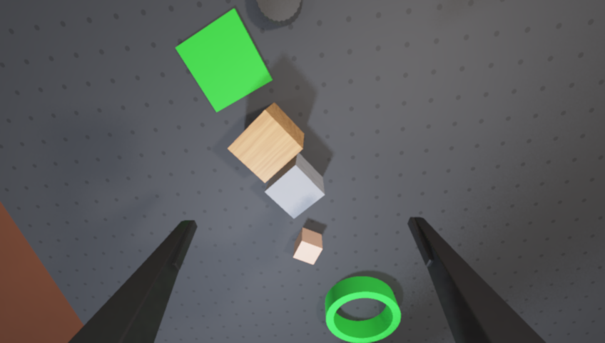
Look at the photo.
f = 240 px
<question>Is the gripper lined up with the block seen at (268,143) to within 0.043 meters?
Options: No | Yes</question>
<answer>Yes</answer>
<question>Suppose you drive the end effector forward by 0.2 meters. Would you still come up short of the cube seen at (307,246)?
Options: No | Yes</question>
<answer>No</answer>
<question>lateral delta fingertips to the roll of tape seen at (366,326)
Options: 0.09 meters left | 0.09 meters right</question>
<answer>0.09 meters right</answer>
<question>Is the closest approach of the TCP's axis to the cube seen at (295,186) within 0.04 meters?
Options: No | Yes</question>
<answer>No</answer>
